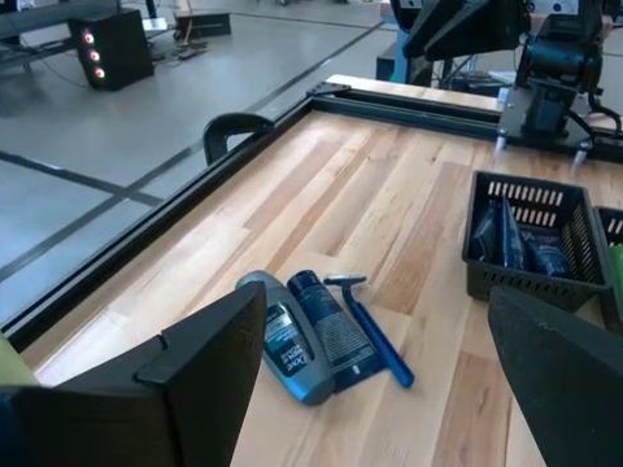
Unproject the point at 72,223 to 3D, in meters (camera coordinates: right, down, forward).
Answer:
(-1.084, -0.043, 1.980)

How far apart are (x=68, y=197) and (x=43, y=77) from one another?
2.110 metres

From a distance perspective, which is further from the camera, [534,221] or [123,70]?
[123,70]

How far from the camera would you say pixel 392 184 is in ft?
1.722

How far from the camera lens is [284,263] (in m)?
0.416

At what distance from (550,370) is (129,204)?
7.305ft

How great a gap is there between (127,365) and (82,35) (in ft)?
12.756

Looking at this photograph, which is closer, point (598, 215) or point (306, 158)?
point (598, 215)

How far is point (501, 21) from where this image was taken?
31.9 centimetres

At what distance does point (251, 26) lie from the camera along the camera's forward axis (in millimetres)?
5002

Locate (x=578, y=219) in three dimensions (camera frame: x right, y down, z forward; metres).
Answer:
(0.258, -0.013, 0.388)

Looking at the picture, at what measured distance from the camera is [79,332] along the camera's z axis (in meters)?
0.357

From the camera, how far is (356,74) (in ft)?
11.603

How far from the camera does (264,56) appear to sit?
13.253ft

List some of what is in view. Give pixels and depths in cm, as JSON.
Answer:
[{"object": "blue razor", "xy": [371, 336], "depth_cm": 33.2}]

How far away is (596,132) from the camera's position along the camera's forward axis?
57.2cm

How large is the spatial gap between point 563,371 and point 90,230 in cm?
212.7

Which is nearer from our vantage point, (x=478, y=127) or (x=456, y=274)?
(x=456, y=274)
